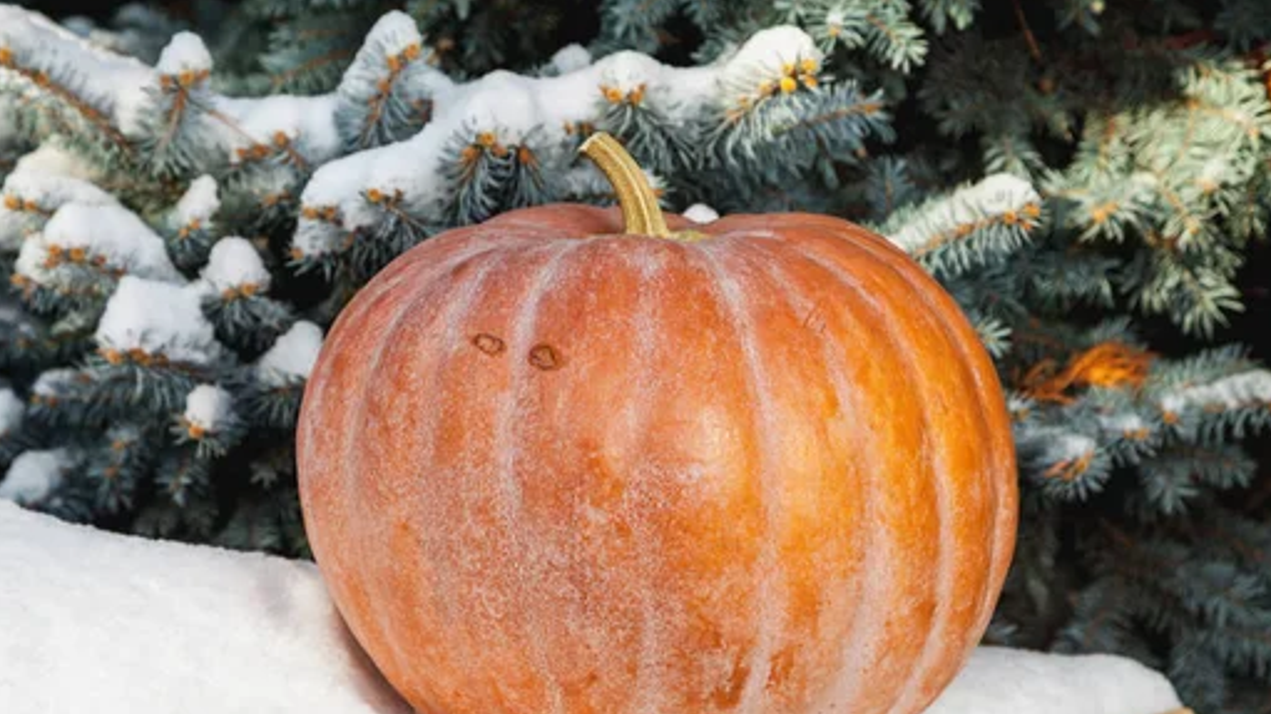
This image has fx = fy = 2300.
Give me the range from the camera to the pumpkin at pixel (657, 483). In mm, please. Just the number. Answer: 962
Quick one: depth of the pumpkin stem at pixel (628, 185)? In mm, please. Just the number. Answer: 1069
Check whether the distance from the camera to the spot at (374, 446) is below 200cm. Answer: Yes
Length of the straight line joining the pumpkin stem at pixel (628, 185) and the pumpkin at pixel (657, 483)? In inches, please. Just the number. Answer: 6.8
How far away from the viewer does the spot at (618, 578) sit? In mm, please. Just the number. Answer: 968
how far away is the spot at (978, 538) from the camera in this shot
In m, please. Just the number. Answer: 1.032
